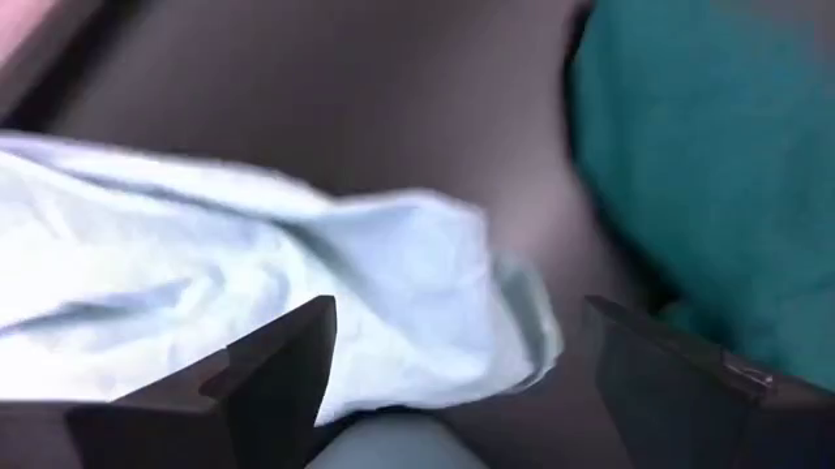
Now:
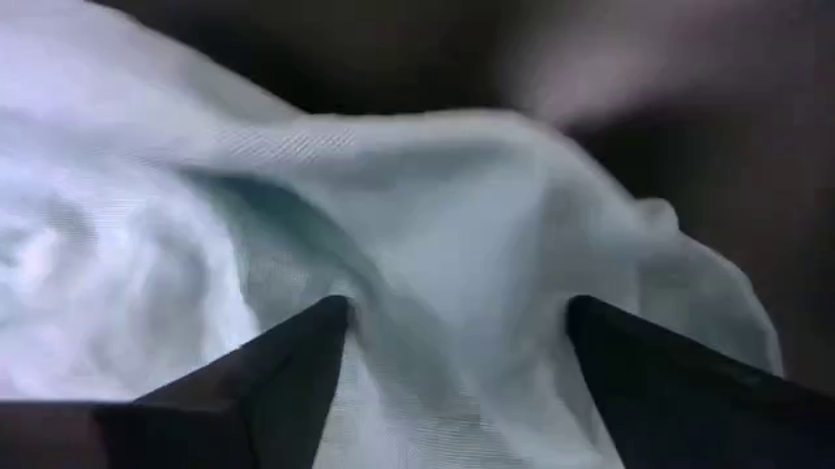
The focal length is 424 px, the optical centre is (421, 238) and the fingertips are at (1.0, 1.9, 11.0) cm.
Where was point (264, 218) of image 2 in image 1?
[317, 255]
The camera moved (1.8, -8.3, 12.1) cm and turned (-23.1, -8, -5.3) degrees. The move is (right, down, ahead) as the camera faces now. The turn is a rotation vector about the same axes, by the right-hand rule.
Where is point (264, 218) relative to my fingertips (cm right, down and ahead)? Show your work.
Match in image 1: (317, 255)
Lens distortion: small
With the camera's turn undone = (317, 255) rotated by (23.1, 8, 5.3) degrees = (381, 71)
Parallax in y = 71 - 218 = -147 px
Pixels from centre = 71 - 238 = -167 px
Depth = (focal length * move down - pixels from centre * move ahead) / parallax = (424 * (-8.3) - (-167) * 12.1) / (-147) = (-3519.2 - (-2020.7)) / (-147) = -1498.5 / (-147) = 10.2 cm
Right of the camera = (x - centre x) * depth / focal length = (264 - 421) * 10.2 / 424 = -3.8 cm
Down from the camera = (y - centre y) * depth / focal length = (218 - 238) * 10.2 / 424 = -0.5 cm
Offset = (right, down, depth) - fingertips = (-3.8, -0.5, 10.2) - (1.0, 1.9, 11.0) = (-4.8, -2.4, -0.8) cm
Between the fingers? no
